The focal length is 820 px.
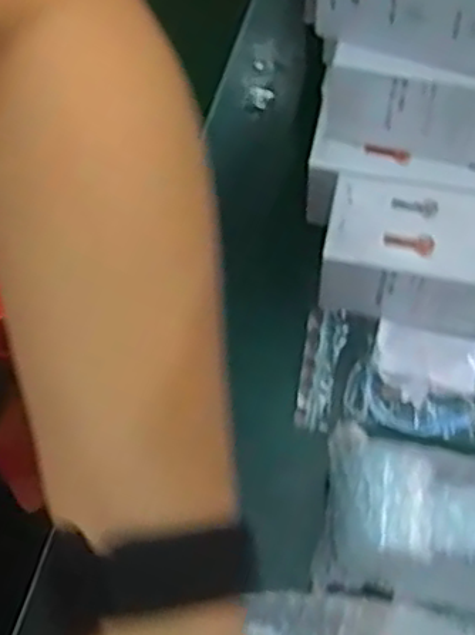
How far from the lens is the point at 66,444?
0.867 feet

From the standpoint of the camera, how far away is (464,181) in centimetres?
54.8

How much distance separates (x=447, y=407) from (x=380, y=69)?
22.5 centimetres

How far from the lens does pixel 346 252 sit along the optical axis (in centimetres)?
52.6

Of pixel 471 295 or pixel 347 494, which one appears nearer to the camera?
pixel 347 494

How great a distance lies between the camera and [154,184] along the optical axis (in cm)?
25.9

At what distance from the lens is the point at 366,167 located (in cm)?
56.1

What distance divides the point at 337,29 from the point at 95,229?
313mm

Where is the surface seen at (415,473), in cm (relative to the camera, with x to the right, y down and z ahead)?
(10.0, 8.7, 46.0)

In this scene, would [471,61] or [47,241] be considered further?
[471,61]

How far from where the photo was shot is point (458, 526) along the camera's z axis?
1.474ft

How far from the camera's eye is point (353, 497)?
46.4 centimetres

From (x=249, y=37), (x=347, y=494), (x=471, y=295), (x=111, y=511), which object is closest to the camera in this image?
(x=111, y=511)

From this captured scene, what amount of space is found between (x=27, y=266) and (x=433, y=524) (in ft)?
0.932

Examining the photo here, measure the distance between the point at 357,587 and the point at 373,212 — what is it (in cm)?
23.4

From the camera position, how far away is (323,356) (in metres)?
0.568

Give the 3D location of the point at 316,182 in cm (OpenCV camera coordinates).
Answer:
(5.6, -9.5, 57.5)

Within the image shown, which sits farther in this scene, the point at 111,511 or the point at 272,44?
the point at 272,44

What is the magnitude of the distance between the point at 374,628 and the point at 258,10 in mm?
509

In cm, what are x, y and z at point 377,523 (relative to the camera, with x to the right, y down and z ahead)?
(7.6, 11.1, 45.0)

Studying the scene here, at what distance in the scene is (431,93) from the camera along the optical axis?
0.505 meters

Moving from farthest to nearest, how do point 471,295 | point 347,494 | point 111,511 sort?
point 471,295 → point 347,494 → point 111,511

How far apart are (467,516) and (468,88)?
25.8cm
